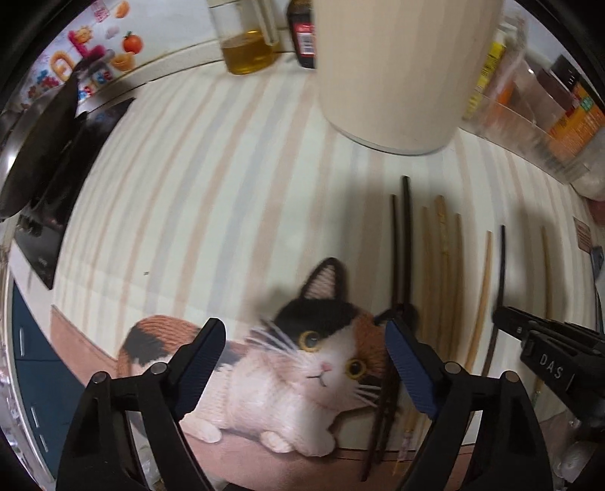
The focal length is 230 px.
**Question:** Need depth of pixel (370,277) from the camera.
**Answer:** roughly 0.162 m

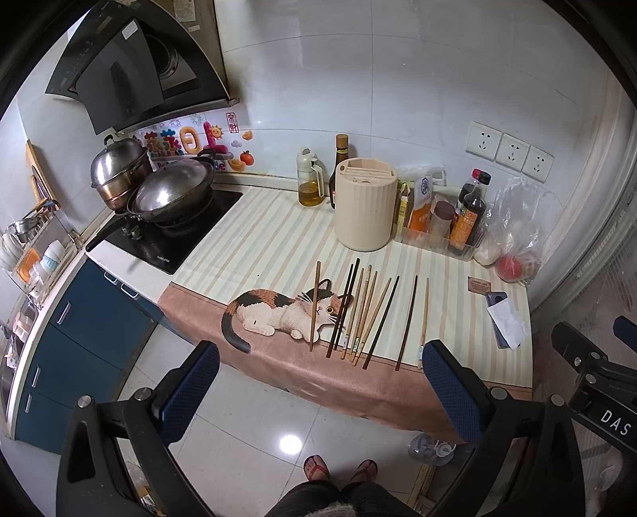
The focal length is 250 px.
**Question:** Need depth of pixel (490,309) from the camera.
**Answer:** roughly 0.471 m

